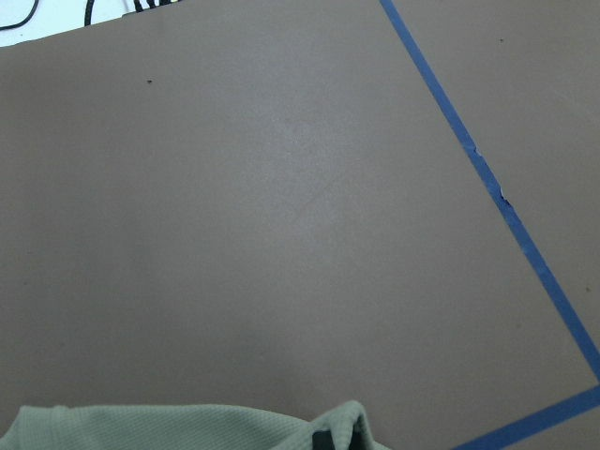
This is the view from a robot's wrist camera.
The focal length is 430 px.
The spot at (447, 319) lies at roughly 27.5 centimetres from the camera.
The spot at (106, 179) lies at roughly 31.4 centimetres from the camera.
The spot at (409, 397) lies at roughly 25.7 centimetres from the camera.
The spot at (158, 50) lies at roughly 36.3 centimetres from the camera.
